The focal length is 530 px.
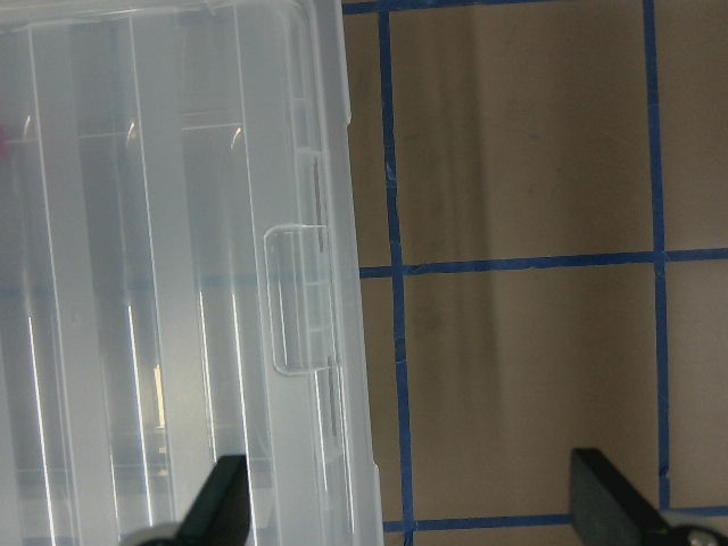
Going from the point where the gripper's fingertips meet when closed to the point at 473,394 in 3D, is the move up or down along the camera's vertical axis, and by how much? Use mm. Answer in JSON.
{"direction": "down", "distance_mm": 53}

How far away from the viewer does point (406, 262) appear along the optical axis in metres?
0.479

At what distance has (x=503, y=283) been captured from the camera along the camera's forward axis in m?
0.478

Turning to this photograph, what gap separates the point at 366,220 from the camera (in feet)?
1.567

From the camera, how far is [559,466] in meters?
0.486

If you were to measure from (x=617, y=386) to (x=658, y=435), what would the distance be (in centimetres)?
5.9

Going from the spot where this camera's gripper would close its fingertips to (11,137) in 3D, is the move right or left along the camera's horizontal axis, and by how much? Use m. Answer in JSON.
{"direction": "left", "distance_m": 0.296}

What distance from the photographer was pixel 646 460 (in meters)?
0.483

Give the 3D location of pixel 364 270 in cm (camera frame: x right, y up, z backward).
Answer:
(-0.2, 0.3, -48.1)

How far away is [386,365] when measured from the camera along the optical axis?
19.08 inches

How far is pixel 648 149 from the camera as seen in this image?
18.42 inches

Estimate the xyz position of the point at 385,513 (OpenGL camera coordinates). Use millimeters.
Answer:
(17, -224, -493)

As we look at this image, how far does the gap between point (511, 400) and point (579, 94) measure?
281 millimetres

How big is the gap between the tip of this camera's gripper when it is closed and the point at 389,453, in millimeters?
347

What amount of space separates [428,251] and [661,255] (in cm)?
20.8

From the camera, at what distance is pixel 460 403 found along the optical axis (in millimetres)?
485

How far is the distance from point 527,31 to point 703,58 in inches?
6.18

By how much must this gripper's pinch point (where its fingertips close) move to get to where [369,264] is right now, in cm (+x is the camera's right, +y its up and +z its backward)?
(-0.9, 6.5, -32.0)

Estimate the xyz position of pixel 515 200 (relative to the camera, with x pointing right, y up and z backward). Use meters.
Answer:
(0.134, 0.065, -0.474)

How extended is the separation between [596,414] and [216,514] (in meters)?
0.446

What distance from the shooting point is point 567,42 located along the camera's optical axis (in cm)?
46.5

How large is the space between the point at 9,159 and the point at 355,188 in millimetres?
283
